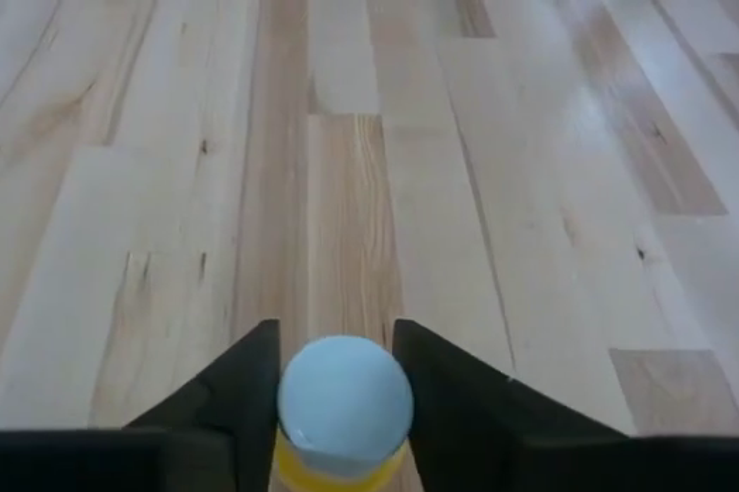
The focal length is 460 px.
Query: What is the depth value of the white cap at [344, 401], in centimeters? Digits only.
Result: 8.9
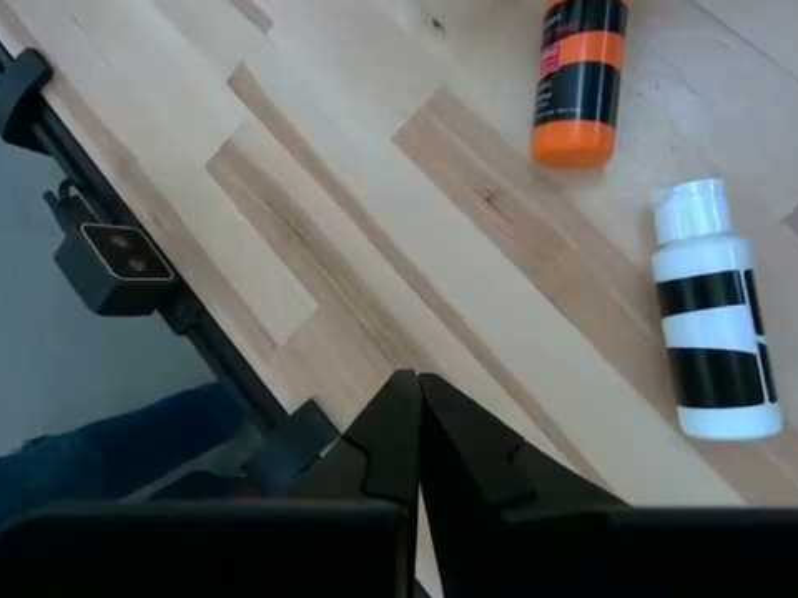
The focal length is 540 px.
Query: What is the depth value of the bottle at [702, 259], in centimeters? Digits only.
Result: 20.1
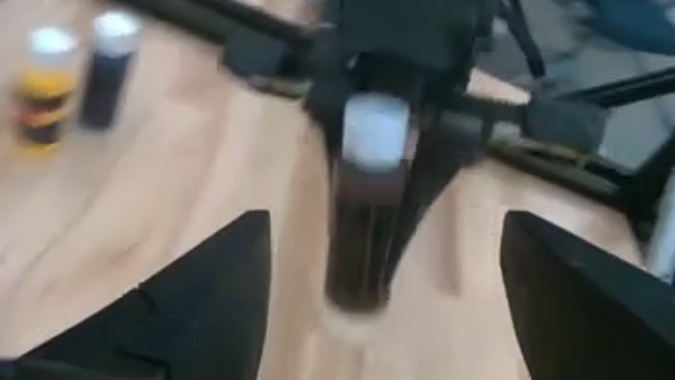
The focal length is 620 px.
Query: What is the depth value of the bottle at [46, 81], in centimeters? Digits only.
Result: 42.8
